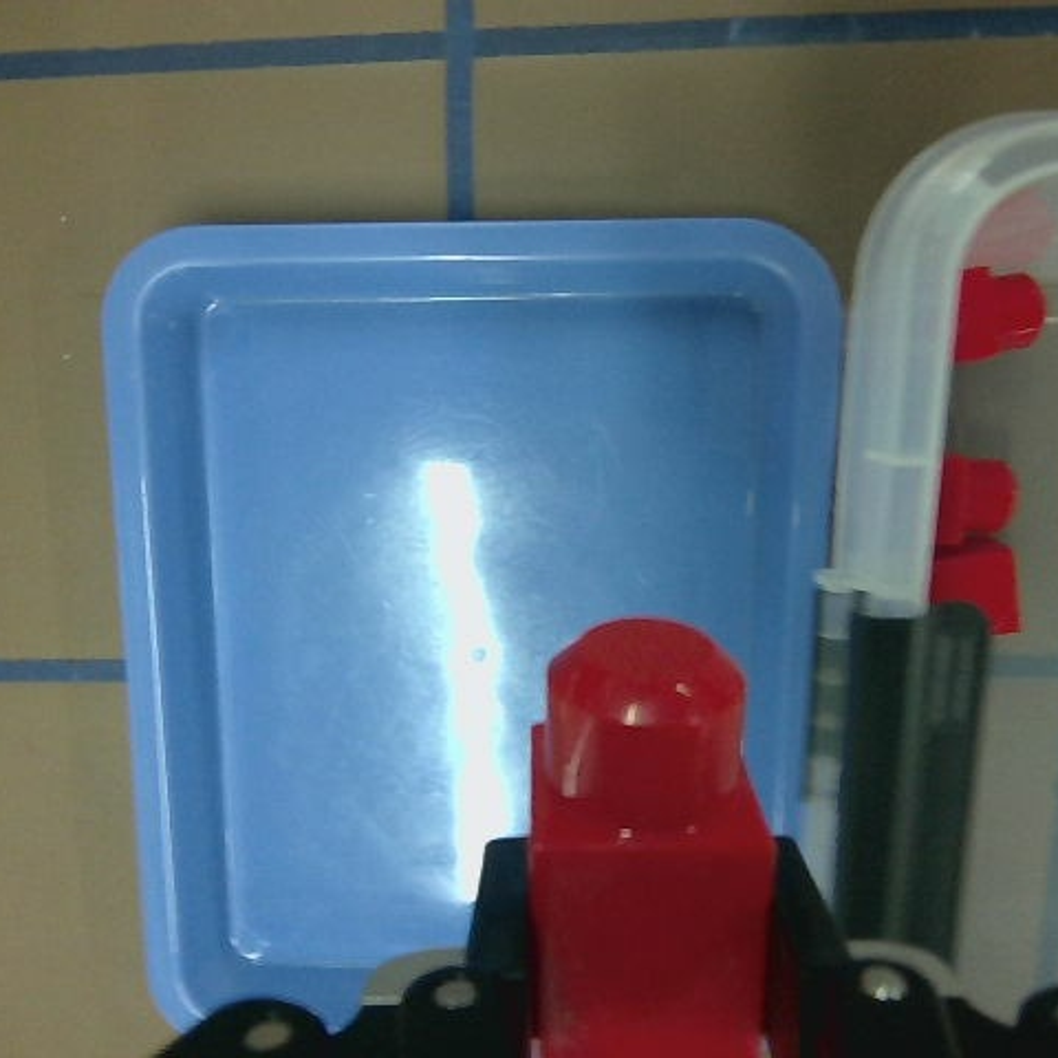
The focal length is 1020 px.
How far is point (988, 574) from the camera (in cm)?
36.0
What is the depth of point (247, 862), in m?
0.437
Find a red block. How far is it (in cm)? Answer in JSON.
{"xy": [649, 843], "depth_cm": 13.2}
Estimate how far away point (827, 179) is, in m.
0.375
